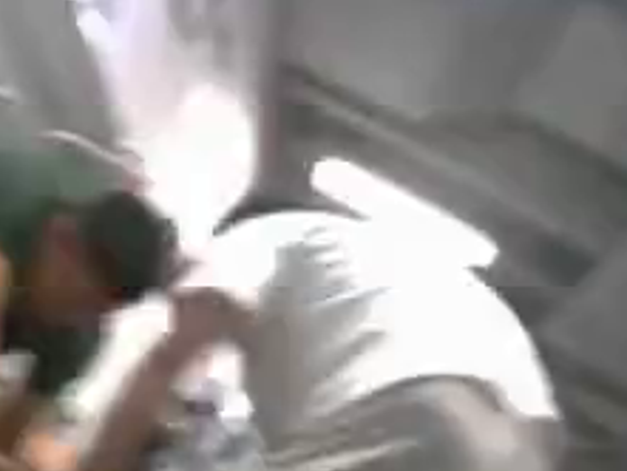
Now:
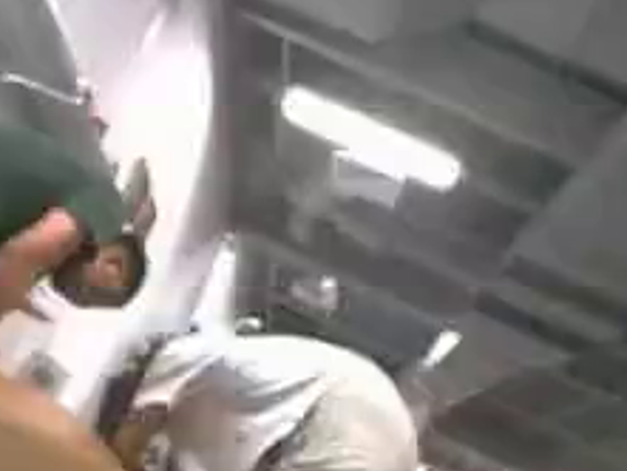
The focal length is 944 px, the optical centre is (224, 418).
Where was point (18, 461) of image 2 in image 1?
out of view
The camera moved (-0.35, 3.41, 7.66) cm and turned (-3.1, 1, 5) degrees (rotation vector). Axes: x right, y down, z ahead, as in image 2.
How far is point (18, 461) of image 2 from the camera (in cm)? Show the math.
Match in image 1: out of view, so can't triangulate
Depth by eye ≈ 127.6 cm
